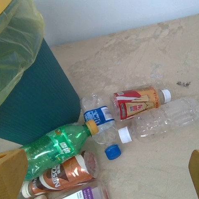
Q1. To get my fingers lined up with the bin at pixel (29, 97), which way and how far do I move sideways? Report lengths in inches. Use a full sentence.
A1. Measured sideways from the fingers, the position of the bin at pixel (29, 97) is 5.1 inches to the left.

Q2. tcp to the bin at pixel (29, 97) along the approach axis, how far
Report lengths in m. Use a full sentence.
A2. The remaining forward travel before the fingers are even with the bin at pixel (29, 97) is 0.170 meters.

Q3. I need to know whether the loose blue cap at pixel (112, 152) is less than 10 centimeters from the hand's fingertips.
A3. nope

